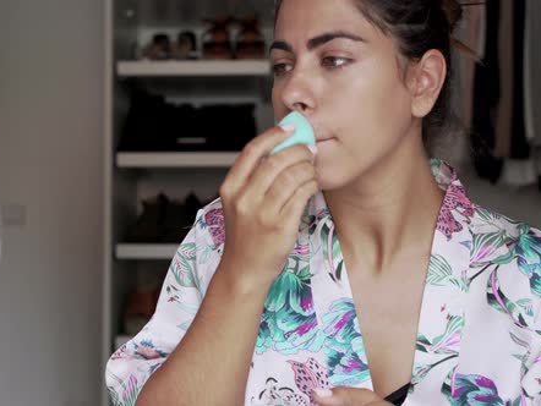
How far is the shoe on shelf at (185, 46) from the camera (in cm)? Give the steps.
Edge pixels: (185, 30), (185, 59)
True size ≈ 9.6 cm
Size in the image = 59 − 30 = 29 px
Focal length ≈ 810 px
Depth = focal length × true size ÷ size in the image = 810 × 9.6 ÷ 29 = 268.1 cm
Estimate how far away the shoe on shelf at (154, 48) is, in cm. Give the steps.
Edge pixels: (142, 50), (171, 50)
True size ≈ 9.5 cm
Size in the image = 171 − 142 = 29 px
Depth = focal length × true size ÷ size in the image = 810 × 9.5 ÷ 29 = 265.3 cm
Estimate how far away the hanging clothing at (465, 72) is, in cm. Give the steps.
Edge pixels: (471, 0), (465, 127)
True size ≈ 40.3 cm
Size in the image = √((471 − 465)² + (127 − 0)²) = 127 px
Depth = focal length × true size ÷ size in the image = 810 × 40.3 ÷ 127 = 257.0 cm
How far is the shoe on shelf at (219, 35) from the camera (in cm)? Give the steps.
Edge pixels: (218, 17), (217, 58)
True size ≈ 13.1 cm
Size in the image = √((218 − 217)² + (58 − 17)²) = 41 px
Depth = focal length × true size ÷ size in the image = 810 × 13.1 ÷ 41 = 258.8 cm
